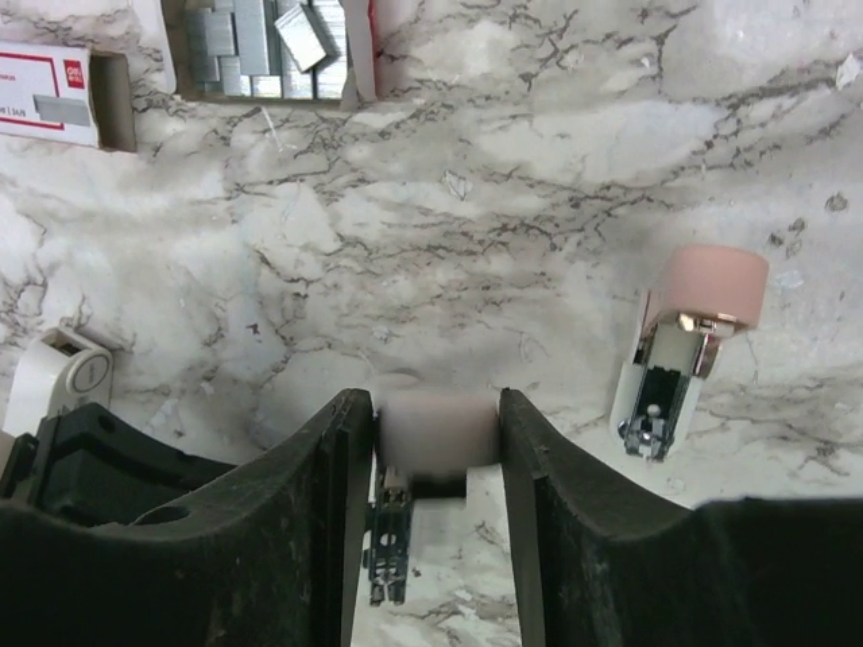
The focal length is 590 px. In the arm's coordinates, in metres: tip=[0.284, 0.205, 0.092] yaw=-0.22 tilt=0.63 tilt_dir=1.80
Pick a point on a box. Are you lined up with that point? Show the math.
Box: at (45, 90)
Going straight down, the gripper lands at: (434, 401)
Gap right in the image ≈ -0.182 m
Gap up in the image ≈ 0.085 m
Image right, in the arm's axes = (cos(yaw), sin(yaw)) = (cos(-0.22), sin(-0.22)) = (0.976, -0.218)
Image up, in the arm's axes = (-sin(yaw), cos(yaw)) = (0.218, 0.976)
Move = gap right × image right + gap up × image up = -0.182 × (0.976, -0.218) + 0.085 × (0.218, 0.976) = (-0.159, 0.123) m
Goal = tip + move = (0.284, 0.205) + (-0.159, 0.123) = (0.125, 0.328) m
Length of the move = √((-0.159)² + 0.123²) = 0.201 m
Lined up (within 0.02 m)? 0.201 ≥ 0.02, so no
